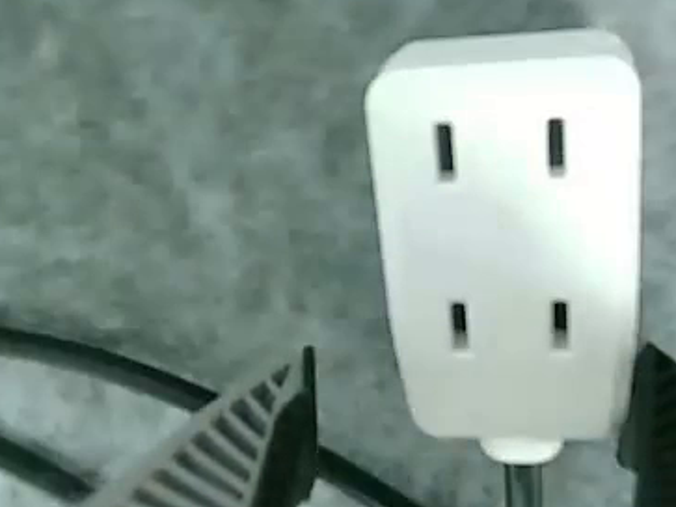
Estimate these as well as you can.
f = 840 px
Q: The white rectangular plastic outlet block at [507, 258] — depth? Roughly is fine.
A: About 4 inches
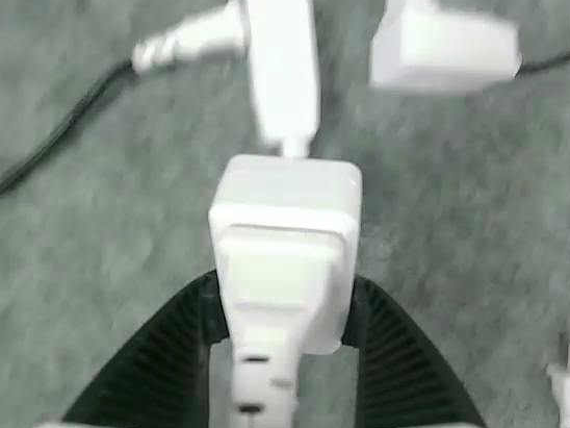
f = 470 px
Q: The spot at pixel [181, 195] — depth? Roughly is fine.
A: About 7 inches
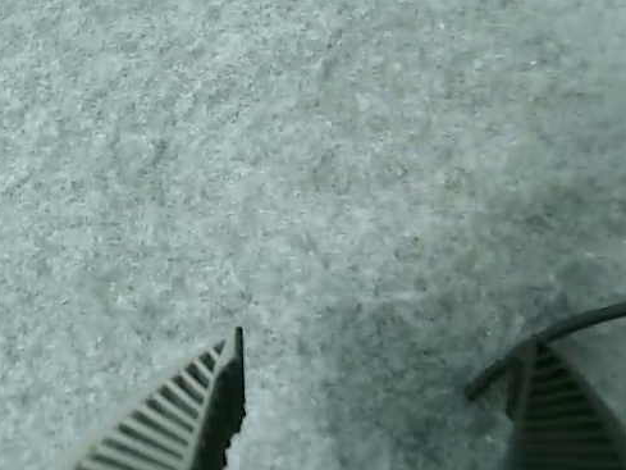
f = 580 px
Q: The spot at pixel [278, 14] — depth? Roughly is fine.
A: About 8 inches
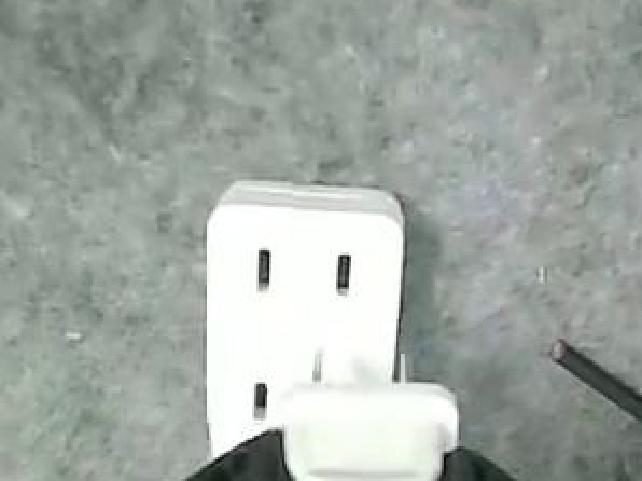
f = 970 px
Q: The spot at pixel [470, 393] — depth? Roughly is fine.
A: About 7 inches
